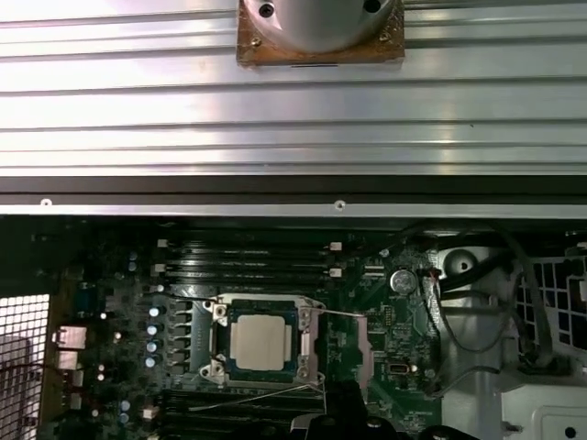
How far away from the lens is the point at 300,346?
29.5 centimetres

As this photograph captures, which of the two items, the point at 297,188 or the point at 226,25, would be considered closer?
the point at 297,188

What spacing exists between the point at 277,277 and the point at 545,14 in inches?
12.54

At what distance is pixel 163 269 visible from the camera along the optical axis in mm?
300

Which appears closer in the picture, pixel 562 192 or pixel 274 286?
pixel 562 192

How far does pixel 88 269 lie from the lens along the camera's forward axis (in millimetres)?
306

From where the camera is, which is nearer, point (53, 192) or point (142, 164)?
point (53, 192)

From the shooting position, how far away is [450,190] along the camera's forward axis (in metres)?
0.15

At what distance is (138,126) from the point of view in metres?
0.32

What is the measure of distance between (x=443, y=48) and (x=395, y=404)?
0.987 ft

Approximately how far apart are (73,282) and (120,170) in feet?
0.34

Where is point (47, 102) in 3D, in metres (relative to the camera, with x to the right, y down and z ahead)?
(-0.227, -0.113, 0.330)

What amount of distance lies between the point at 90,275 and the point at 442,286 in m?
0.29

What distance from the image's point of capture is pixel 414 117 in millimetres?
307

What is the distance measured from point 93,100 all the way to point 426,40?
301mm

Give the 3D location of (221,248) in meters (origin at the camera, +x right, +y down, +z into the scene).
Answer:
(-0.060, 0.019, 0.302)

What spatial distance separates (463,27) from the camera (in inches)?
12.22

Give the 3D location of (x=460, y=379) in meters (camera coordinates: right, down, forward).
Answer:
(0.130, 0.120, 0.280)

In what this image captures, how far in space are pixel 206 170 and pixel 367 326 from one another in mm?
189

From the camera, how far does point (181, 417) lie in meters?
0.29

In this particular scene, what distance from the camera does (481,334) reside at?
28.6 centimetres
